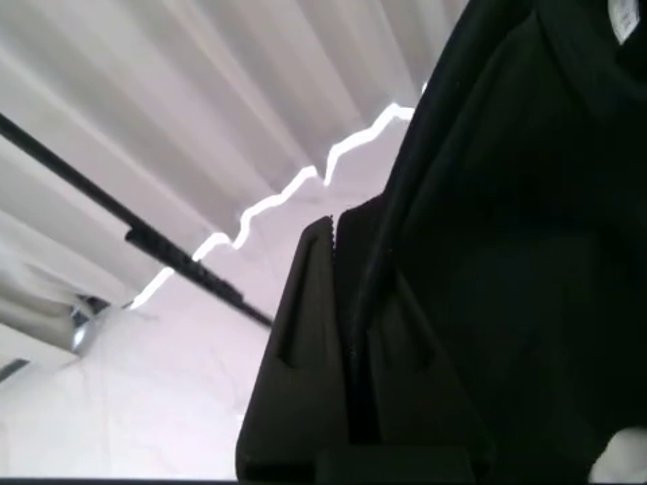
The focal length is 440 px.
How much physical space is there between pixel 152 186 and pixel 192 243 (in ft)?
0.99

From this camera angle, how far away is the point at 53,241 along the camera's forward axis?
1.39 m

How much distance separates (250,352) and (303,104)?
2.738ft

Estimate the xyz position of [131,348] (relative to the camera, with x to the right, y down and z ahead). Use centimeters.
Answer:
(-72.1, 39.7, 160.8)

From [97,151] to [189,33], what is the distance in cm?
44.5

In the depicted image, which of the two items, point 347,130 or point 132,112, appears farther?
point 347,130

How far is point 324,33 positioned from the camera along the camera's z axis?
133.3 cm

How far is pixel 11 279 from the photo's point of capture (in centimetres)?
146.7

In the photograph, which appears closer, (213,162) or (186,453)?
(186,453)

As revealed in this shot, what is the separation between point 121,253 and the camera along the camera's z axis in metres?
1.58

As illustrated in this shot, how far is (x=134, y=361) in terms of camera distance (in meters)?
1.57

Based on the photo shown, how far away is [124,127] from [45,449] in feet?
3.97

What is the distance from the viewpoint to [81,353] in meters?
1.71

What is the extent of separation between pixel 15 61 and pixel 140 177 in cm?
45.9

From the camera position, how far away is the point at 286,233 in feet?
5.19

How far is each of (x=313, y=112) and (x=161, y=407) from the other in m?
1.12

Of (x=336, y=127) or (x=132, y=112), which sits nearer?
(x=132, y=112)

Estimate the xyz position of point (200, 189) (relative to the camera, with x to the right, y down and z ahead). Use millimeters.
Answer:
(-433, -187, 1523)

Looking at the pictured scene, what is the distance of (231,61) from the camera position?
4.178ft

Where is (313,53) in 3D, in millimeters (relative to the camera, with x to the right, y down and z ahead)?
(-32, -589, 1363)

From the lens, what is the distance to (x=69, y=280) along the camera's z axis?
59.92 inches
